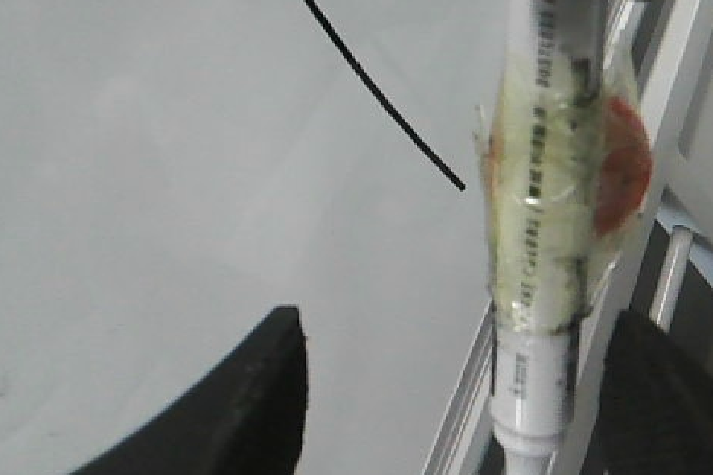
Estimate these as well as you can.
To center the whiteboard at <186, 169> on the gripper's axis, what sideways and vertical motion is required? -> left: 6.0 centimeters / up: 0.7 centimeters
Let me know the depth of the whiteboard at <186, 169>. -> about 17.1 centimeters
